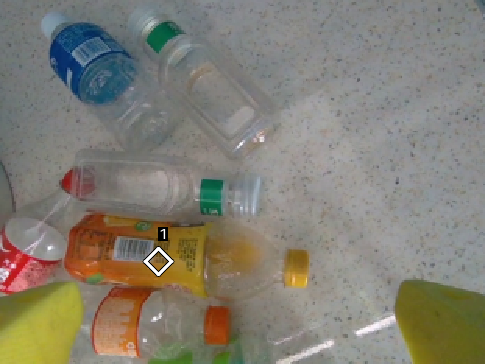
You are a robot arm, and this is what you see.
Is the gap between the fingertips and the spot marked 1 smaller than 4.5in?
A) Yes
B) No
B
